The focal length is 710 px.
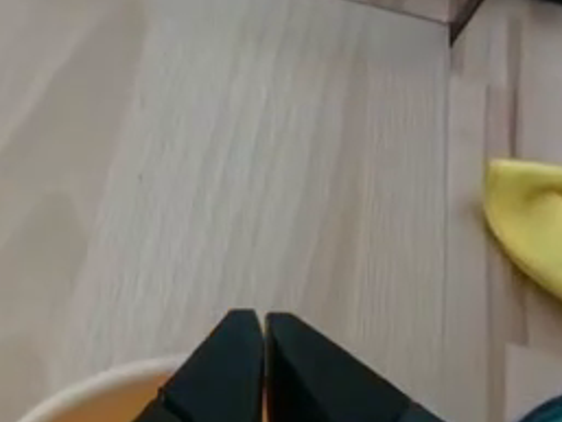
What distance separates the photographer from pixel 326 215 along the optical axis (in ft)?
0.846

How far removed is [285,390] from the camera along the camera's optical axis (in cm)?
8.8

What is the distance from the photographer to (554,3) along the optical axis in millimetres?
546

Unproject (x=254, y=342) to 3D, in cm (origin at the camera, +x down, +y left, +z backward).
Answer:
(1.7, 0.4, -9.3)

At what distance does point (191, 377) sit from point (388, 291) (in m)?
0.175

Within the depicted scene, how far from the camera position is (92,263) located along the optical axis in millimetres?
232

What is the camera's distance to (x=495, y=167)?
43.0 cm

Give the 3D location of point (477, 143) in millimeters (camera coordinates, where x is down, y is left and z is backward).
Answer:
(-43, -123, -468)

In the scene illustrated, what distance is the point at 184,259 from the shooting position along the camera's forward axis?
0.792ft

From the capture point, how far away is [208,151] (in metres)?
0.261

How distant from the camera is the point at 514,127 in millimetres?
480

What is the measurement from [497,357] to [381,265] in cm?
17.9

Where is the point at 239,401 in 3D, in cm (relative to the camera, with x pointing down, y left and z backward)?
(2.0, 0.5, -7.4)

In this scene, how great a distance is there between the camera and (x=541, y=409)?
21.9cm
